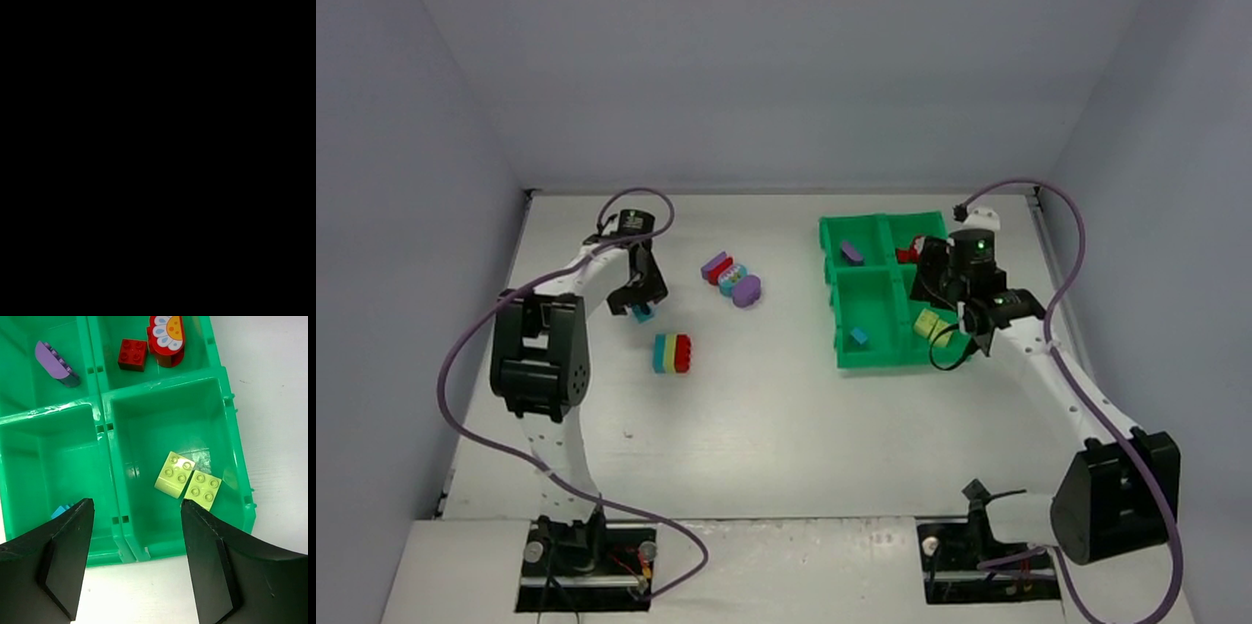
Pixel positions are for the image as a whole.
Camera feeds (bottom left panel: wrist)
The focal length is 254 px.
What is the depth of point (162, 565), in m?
0.30
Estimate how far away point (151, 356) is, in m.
0.32
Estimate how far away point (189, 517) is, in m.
0.12
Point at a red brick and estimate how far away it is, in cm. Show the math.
Location: (133, 354)
Endpoints: (119, 353), (146, 356)
Size in pixels = sqrt((146 - 119)^2 + (356 - 353)^2) = 27 px
Real size ≈ 3.3 cm
Distance = focal length * real size / size in pixels = 254 * 3.3 / 27 = 31.0 cm
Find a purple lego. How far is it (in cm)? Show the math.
Location: (56, 363)
Endpoints: (47, 372), (63, 359)
Size in pixels = sqrt((63 - 47)^2 + (372 - 359)^2) = 21 px
Real size ≈ 2.5 cm
Distance = focal length * real size / size in pixels = 254 * 2.5 / 21 = 30.2 cm
